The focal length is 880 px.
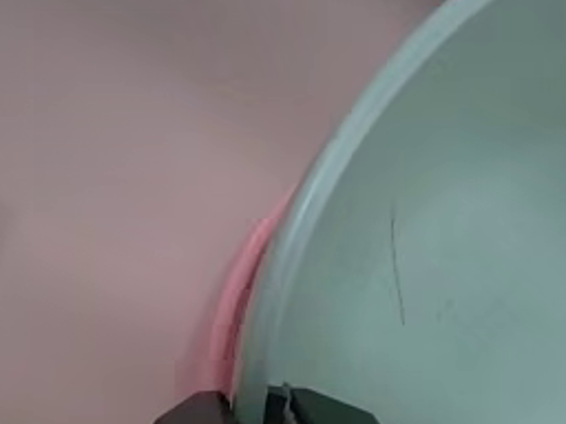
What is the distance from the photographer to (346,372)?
0.388 feet

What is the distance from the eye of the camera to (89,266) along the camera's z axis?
0.613ft

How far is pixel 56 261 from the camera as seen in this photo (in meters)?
0.183

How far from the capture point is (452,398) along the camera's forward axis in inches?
5.06

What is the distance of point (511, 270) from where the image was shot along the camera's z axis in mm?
130

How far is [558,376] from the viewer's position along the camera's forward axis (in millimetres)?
134

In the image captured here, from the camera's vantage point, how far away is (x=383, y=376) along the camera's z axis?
0.401 ft

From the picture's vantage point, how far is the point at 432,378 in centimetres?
12.7

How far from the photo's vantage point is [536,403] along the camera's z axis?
133mm
